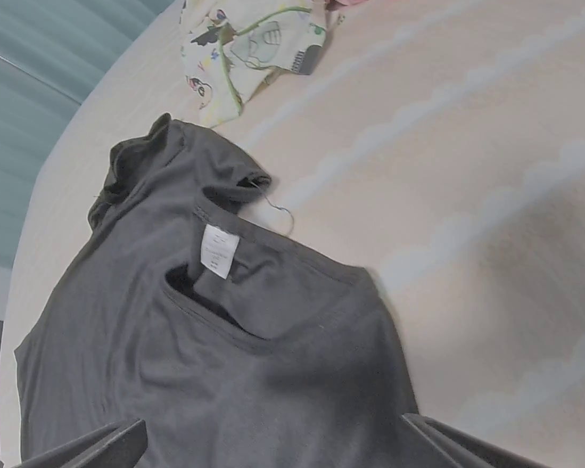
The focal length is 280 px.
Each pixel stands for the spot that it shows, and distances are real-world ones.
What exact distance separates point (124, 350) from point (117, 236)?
0.433 feet

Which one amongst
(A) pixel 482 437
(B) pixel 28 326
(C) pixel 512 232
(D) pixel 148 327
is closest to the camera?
(A) pixel 482 437

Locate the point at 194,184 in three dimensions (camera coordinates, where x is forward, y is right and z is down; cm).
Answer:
(22.5, -8.1, -4.3)

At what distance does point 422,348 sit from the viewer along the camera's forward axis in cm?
11.2

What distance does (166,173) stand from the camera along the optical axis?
0.25 m

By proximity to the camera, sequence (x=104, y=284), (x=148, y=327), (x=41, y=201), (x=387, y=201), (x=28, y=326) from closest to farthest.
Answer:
(x=387, y=201)
(x=148, y=327)
(x=104, y=284)
(x=28, y=326)
(x=41, y=201)

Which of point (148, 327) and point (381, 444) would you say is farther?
point (148, 327)

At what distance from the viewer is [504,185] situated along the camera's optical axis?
0.12m

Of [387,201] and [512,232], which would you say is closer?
[512,232]

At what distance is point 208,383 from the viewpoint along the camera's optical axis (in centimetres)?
14.8

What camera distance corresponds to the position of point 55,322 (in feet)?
0.97

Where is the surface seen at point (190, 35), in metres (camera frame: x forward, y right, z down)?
(0.268, -0.105, -0.225)

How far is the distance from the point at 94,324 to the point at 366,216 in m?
0.28

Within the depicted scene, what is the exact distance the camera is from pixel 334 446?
0.340 feet

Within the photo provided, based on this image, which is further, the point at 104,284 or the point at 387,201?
the point at 104,284

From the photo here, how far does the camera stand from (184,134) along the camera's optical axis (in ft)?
0.85

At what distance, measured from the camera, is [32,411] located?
268 mm

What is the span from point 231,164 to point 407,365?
0.18 m

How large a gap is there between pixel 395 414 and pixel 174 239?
0.20 metres

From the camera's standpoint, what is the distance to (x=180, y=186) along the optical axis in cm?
23.6

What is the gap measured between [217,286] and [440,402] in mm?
142

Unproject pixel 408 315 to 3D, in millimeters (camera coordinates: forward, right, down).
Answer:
(121, 55, 36)
